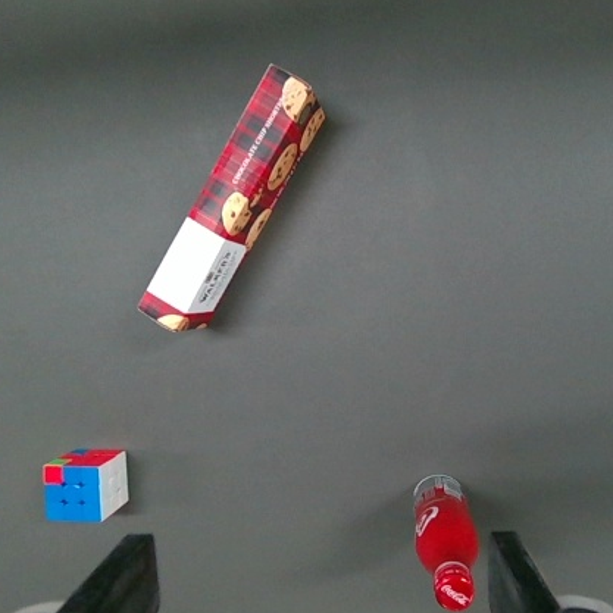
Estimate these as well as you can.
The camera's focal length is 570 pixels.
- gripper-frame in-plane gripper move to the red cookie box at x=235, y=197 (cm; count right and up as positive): [-8.9, +12.7]
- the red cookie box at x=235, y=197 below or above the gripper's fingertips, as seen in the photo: above
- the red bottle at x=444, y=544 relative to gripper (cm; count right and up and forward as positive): [+8.3, -15.3, +27.9]
